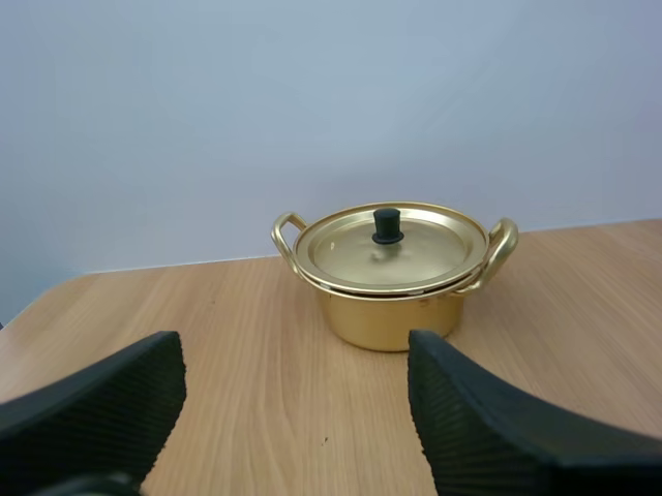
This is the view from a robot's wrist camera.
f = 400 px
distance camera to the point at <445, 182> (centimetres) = 47
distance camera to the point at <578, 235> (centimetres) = 48
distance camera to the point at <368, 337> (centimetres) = 32
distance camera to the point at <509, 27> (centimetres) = 39
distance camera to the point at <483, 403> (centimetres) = 7
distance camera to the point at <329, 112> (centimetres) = 43
